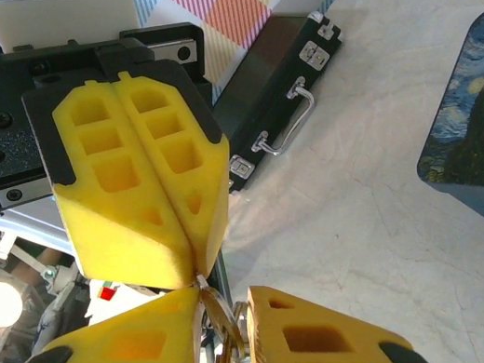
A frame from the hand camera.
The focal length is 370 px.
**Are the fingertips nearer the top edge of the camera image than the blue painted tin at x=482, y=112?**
No.

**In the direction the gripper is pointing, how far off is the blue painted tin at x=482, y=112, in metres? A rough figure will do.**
Approximately 0.14m.

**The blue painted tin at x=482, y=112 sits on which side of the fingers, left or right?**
From what I can see, right.

